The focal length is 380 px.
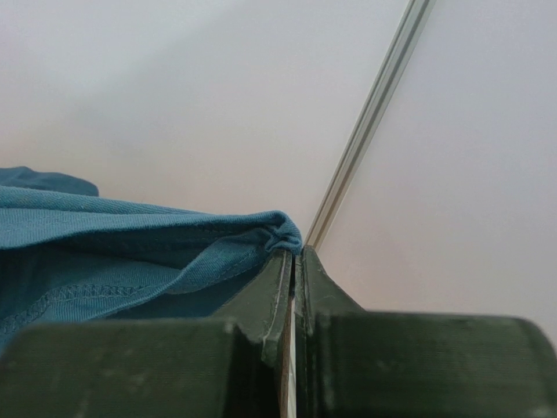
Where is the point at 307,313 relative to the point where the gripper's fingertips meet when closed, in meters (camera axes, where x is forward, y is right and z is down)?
(-0.071, 0.001, 0.005)

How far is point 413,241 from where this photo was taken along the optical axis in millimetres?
545

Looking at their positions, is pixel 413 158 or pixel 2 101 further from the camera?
pixel 2 101

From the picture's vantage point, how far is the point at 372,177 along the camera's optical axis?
0.68 meters

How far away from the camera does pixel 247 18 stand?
591 millimetres

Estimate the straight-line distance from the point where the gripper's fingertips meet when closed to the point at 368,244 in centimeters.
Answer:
53.7

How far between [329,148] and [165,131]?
1.032ft

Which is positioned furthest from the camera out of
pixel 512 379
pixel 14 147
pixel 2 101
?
pixel 14 147

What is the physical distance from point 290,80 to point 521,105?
1.216ft

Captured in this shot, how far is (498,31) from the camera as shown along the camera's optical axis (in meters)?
0.45

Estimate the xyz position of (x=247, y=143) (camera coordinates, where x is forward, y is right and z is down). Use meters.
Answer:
(0.719, -0.058, -0.126)

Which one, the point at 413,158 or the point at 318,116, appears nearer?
the point at 413,158

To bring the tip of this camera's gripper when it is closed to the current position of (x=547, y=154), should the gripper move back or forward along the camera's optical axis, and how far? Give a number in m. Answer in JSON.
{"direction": "forward", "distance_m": 0.218}

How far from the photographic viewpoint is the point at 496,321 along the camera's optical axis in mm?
34

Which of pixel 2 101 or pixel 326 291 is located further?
pixel 2 101

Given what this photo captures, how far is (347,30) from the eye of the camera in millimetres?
617

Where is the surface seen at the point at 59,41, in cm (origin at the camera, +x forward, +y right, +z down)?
(57.8, -33.4, -25.6)

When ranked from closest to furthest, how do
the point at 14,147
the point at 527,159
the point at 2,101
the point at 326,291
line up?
the point at 326,291, the point at 527,159, the point at 2,101, the point at 14,147

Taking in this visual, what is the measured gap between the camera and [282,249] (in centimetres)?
13.4

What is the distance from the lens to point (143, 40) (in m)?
0.59

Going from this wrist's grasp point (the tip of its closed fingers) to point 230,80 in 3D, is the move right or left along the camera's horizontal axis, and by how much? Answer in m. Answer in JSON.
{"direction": "left", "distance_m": 0.086}

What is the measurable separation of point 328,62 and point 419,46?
15.2 cm

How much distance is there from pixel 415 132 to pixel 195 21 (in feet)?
1.27

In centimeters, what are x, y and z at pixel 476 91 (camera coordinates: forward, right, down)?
(47.2, 25.7, -15.2)

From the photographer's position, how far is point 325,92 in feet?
2.22

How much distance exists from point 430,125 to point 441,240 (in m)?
0.18

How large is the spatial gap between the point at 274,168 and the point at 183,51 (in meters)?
0.27
